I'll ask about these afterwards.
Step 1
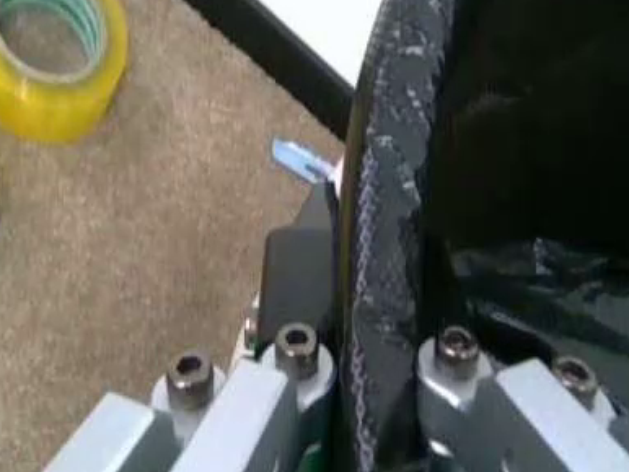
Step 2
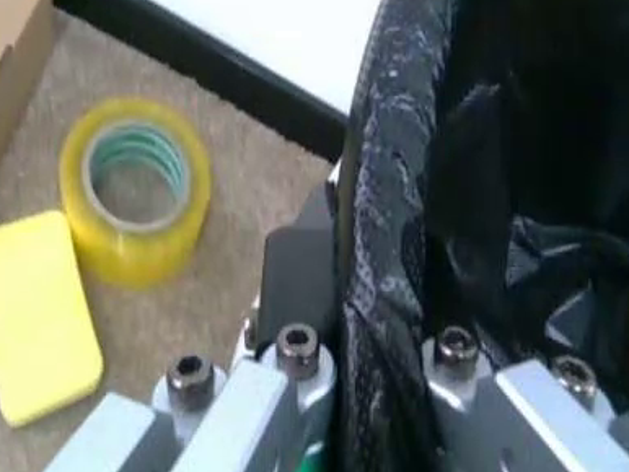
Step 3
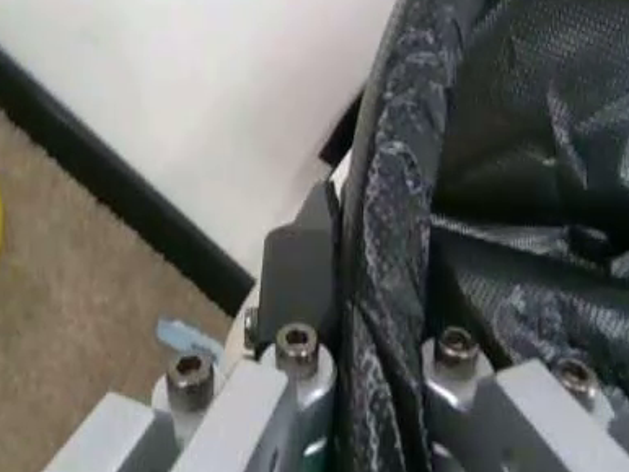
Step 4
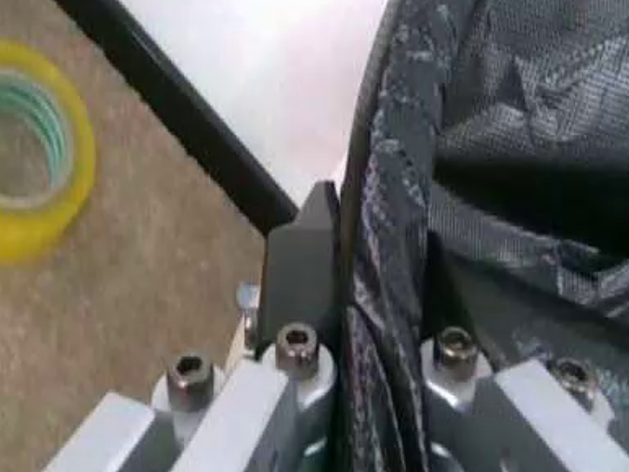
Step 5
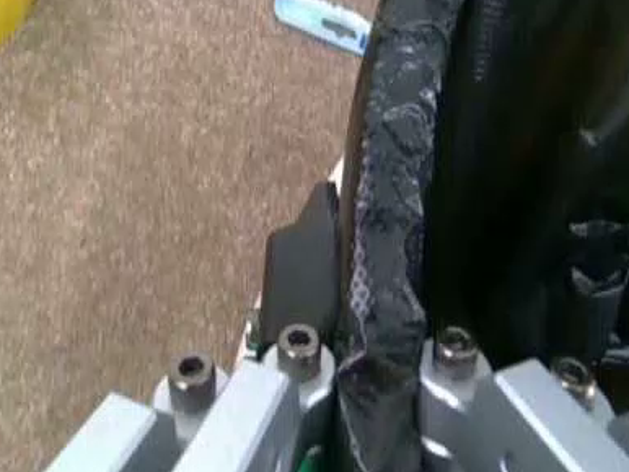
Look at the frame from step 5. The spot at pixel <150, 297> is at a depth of 31.2 cm.
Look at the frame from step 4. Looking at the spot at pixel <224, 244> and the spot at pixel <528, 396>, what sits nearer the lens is the spot at pixel <528, 396>.
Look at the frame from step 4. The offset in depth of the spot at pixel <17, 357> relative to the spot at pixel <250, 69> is -7.8 cm.
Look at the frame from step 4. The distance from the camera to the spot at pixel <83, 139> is 40.4 cm.
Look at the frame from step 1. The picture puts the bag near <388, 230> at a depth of 9.3 cm.
